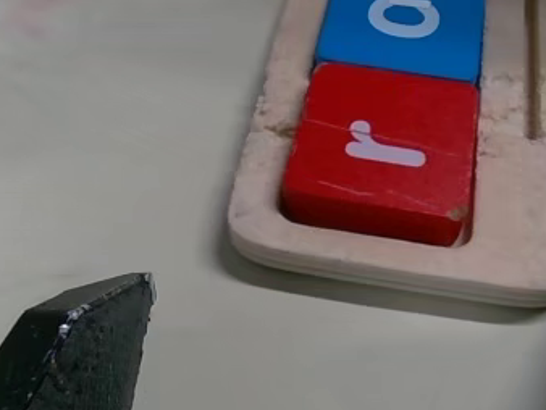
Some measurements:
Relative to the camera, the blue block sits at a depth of 12.9 cm.
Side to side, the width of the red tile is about 3.1 cm.
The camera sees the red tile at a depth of 11.1 cm.
